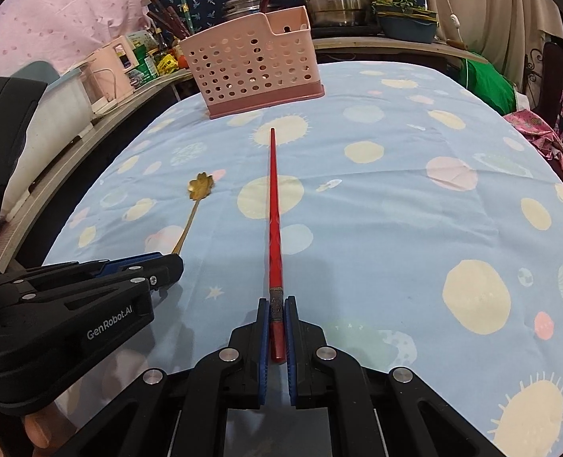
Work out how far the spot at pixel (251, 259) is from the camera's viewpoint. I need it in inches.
6 inches.
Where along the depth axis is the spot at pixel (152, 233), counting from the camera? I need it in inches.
8 inches.
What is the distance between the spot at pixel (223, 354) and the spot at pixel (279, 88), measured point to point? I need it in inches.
14 inches.
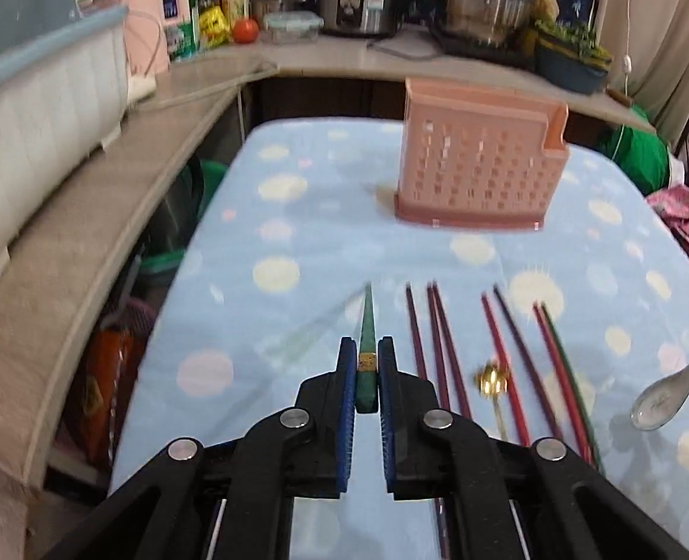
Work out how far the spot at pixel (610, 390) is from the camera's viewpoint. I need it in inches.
10 inches.
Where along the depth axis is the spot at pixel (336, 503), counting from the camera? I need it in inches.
8 inches.
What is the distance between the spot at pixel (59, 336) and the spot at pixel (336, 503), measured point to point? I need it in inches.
9 inches.
